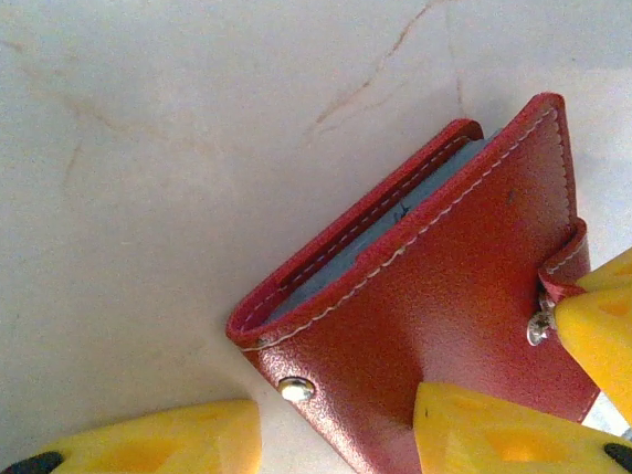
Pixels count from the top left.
Taking depth into account, the point at [449, 449] and the metal snap stud at [296, 389] are 27 millimeters apart.
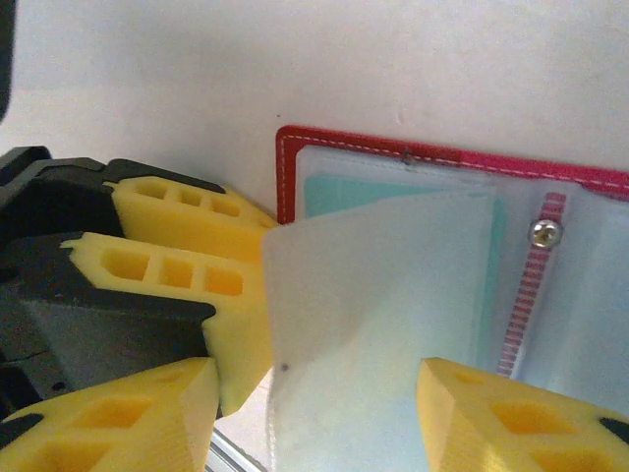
Taking depth into account, the point at [141, 61] and the loose sleeve at [378, 295] are 132 millimeters apart.
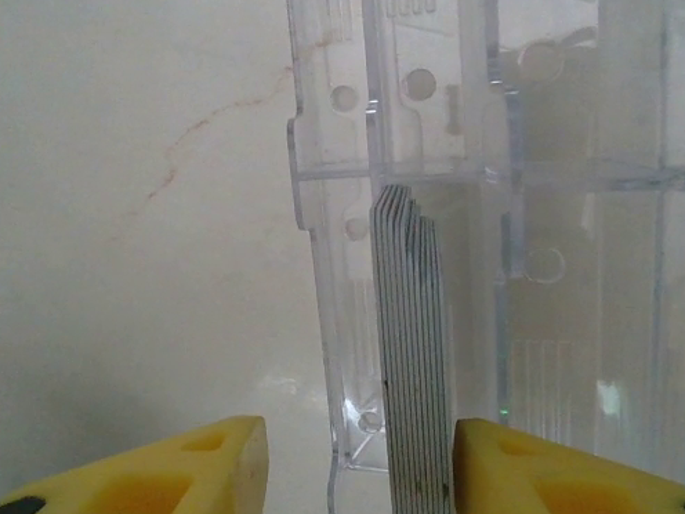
Taking depth into account, the credit cards at [410, 372] and the point at [405, 319] are 9 millimeters apart.
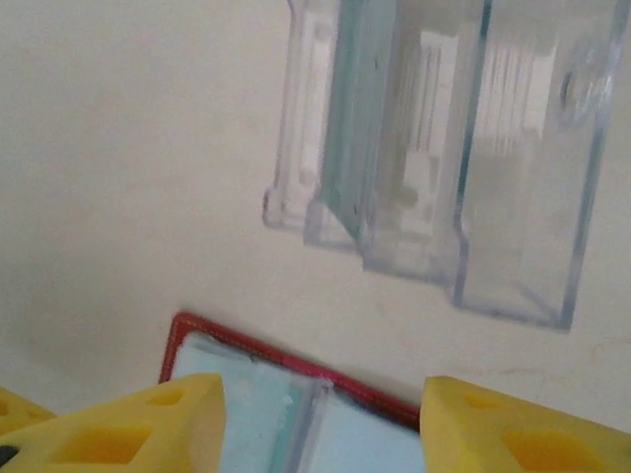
Taking depth into account, the point at [434, 151] and the point at [611, 162] are 64 millimeters apart.
